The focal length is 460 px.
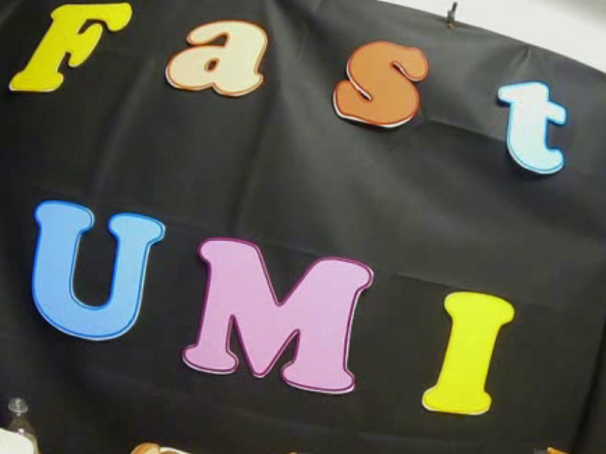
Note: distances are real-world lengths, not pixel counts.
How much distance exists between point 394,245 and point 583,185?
0.528 meters

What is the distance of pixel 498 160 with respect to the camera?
96.7cm

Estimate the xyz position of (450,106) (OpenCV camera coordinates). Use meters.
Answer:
(0.336, -0.331, 0.993)

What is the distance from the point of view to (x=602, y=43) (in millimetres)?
1226

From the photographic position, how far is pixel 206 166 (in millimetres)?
970

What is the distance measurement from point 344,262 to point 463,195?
317 millimetres

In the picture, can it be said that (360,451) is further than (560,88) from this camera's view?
No

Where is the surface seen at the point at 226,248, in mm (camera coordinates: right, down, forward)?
(-160, 48, 923)

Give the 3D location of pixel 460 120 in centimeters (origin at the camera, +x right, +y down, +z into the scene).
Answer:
(35.7, -29.0, 98.4)

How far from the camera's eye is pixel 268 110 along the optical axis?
98.8 cm

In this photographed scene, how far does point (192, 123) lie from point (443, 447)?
98.6 cm

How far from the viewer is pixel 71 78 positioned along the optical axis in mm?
953

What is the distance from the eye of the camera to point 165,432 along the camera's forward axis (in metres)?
0.857

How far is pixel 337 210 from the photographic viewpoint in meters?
0.938

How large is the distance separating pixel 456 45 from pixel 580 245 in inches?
26.41

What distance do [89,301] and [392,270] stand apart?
2.185 feet

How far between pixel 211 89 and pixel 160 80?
133 mm

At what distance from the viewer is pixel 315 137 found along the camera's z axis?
38.29 inches

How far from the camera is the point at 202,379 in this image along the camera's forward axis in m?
0.879
